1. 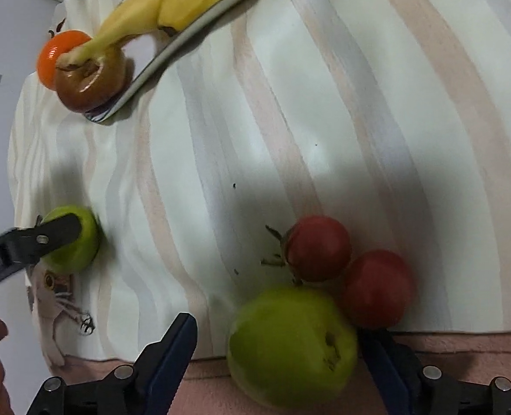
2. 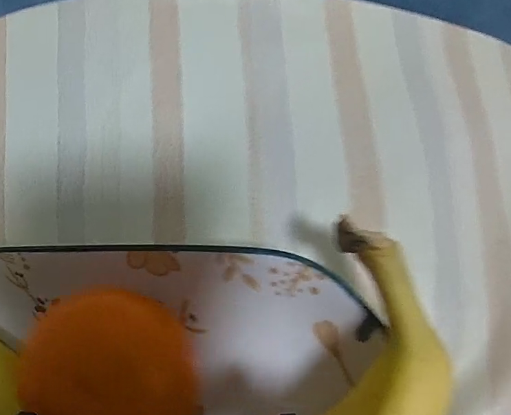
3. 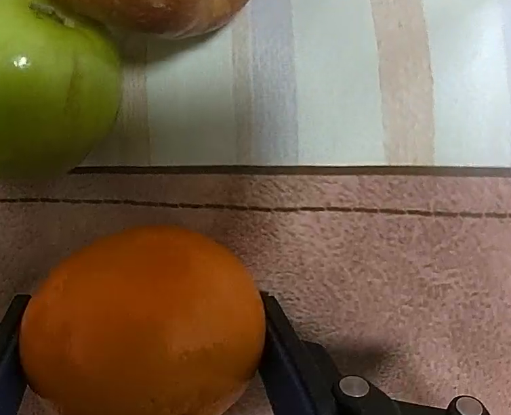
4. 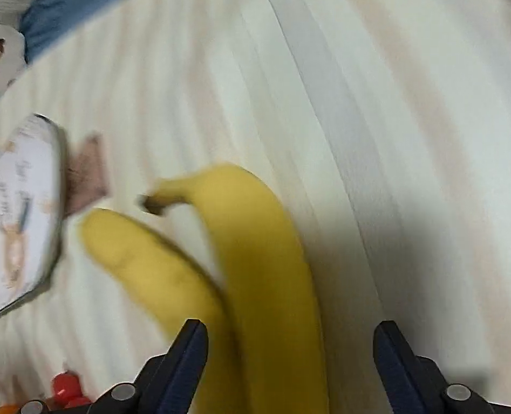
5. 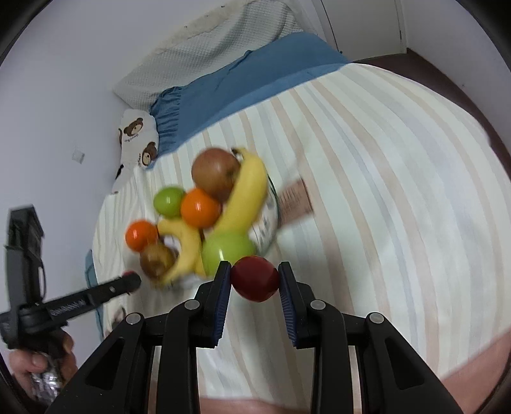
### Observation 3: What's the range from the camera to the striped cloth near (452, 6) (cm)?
10.9 cm

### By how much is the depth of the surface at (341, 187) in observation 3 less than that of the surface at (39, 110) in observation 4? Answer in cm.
17.6 cm

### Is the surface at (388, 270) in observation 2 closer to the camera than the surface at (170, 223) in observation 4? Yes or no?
yes

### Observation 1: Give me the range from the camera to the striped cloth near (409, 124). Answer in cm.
8.0 cm

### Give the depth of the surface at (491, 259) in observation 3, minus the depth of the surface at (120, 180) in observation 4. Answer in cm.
-8.4 cm

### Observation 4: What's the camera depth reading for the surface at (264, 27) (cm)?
20.5 cm

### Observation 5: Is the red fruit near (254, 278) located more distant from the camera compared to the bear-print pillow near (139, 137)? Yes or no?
no

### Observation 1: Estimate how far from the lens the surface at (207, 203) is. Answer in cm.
12.5 cm

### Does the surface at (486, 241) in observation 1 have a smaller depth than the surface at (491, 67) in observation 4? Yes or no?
yes

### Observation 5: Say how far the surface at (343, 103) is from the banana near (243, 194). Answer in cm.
18.7 cm

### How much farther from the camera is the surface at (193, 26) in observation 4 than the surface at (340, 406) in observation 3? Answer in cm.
14.8 cm

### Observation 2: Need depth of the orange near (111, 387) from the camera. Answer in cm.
10.9 cm

